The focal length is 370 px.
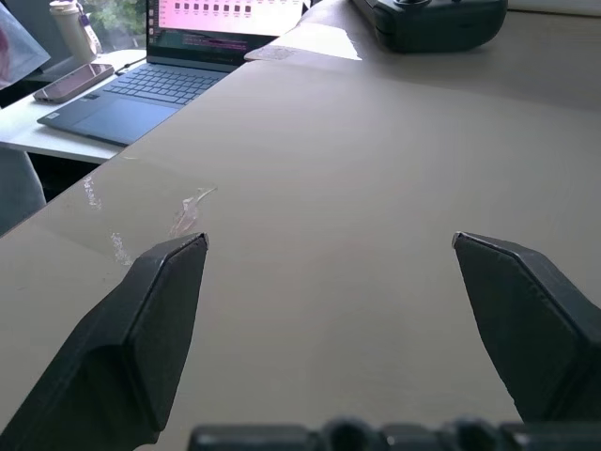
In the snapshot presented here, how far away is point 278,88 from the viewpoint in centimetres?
24.8

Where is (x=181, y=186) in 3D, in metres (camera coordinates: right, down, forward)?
(-0.056, -0.019, 0.177)

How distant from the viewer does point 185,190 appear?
17.5 cm

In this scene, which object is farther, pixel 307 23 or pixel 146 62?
pixel 146 62

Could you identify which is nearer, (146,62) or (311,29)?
(311,29)

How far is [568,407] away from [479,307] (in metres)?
0.028

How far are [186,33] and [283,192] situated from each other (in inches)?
23.01

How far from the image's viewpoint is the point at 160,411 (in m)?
0.069

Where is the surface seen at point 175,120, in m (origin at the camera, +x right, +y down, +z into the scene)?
(-0.075, -0.064, 0.223)

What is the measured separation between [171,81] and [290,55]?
1.206 ft

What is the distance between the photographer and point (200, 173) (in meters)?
0.184

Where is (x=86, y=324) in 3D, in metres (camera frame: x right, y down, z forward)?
(-0.036, 0.017, 0.062)

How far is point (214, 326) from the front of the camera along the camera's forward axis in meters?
0.115

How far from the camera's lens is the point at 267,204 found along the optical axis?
165 mm

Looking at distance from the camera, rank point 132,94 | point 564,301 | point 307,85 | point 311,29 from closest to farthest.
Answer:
point 564,301, point 307,85, point 311,29, point 132,94

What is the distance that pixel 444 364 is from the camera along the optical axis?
10.2 cm

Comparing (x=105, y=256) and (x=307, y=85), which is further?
(x=307, y=85)

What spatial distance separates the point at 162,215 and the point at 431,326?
11.7cm

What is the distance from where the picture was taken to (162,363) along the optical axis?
2.74 inches

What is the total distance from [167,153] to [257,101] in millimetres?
71

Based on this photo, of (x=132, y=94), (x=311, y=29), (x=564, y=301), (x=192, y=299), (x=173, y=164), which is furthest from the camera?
(x=132, y=94)

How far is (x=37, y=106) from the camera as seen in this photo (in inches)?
23.86

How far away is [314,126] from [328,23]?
0.194m
